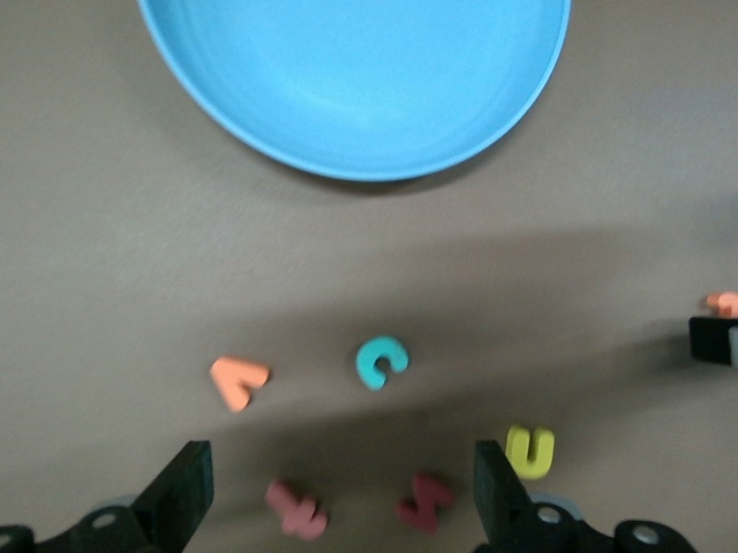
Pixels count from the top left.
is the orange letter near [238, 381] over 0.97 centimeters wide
yes
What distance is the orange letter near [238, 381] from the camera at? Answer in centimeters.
Maybe 21.1 centimeters.
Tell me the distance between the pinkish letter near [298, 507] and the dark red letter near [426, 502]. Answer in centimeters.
Roughly 6.4 centimeters.
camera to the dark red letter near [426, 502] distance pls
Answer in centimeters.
I'd say 22.4 centimeters.
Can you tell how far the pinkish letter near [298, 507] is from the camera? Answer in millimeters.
Looks like 215 millimeters.
